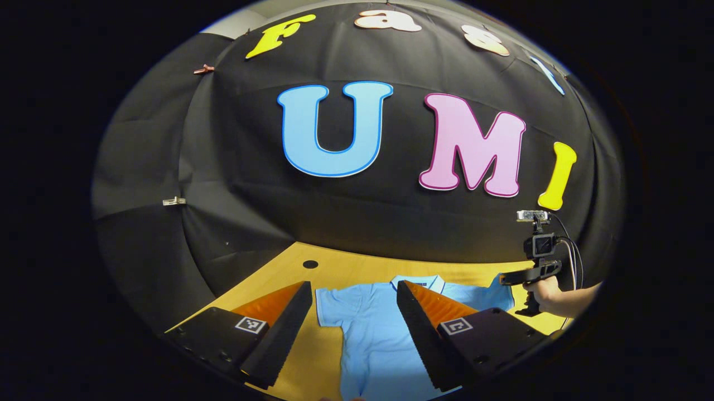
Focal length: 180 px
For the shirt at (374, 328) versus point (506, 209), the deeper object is point (506, 209).
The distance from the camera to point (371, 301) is 40.6 centimetres.
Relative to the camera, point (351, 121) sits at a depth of 42.3 centimetres.
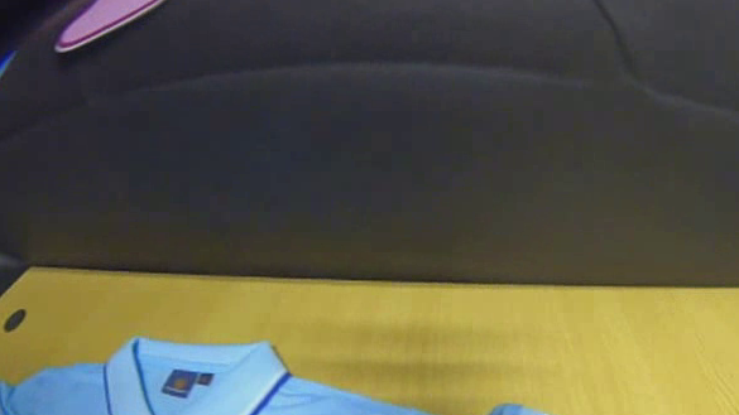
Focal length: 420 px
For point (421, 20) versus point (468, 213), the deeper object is point (468, 213).
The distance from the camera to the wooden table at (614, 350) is 24.5 centimetres.
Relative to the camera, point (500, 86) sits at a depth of 22.0 centimetres.
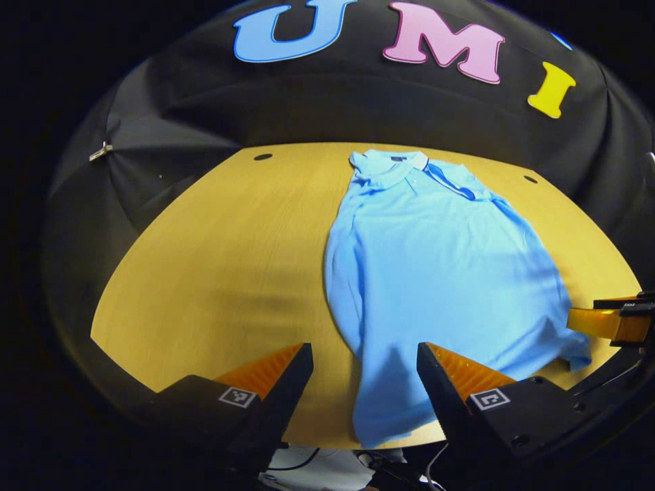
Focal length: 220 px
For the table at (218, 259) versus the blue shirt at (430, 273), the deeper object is the table.
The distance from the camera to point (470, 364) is 8.6 centimetres.
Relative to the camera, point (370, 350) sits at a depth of 15.5 centimetres.
